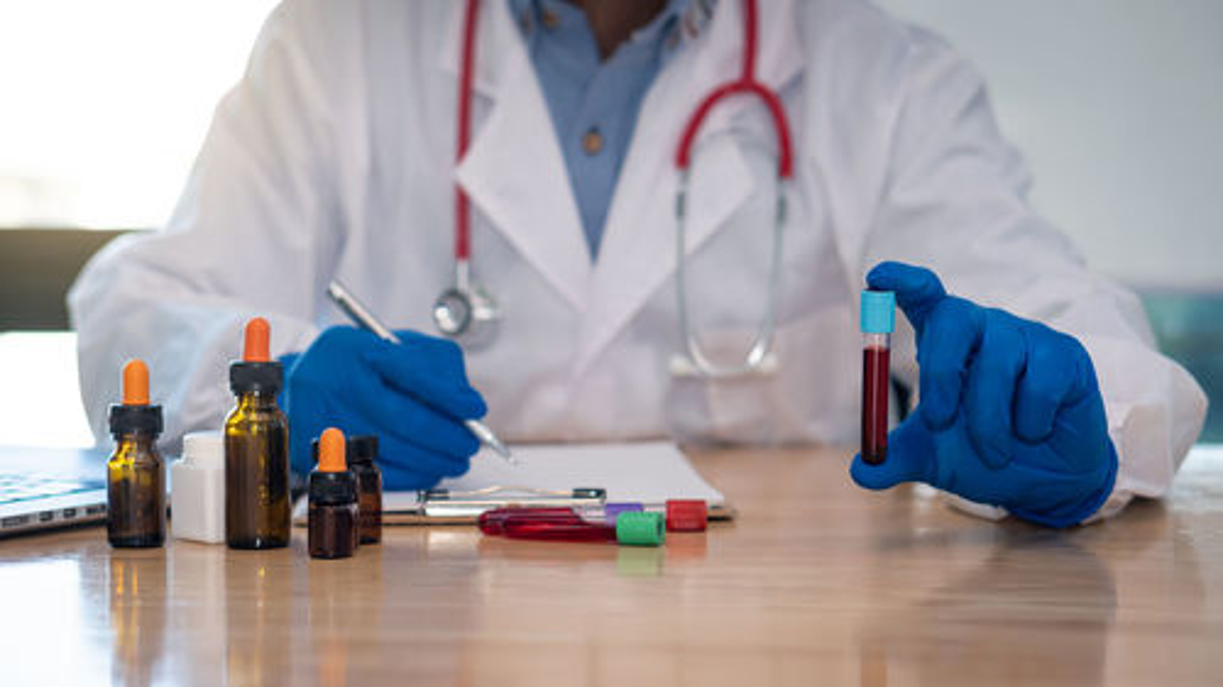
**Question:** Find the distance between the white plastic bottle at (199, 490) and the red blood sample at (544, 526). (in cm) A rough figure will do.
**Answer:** 16 cm

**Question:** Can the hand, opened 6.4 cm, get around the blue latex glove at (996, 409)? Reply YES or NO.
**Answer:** NO

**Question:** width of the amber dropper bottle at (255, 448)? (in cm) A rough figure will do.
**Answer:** 3 cm

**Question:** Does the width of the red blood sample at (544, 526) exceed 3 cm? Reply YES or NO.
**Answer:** NO

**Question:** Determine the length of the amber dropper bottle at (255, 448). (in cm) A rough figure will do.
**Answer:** 10 cm

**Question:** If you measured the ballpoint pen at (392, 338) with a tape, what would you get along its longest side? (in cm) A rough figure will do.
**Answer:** 14 cm

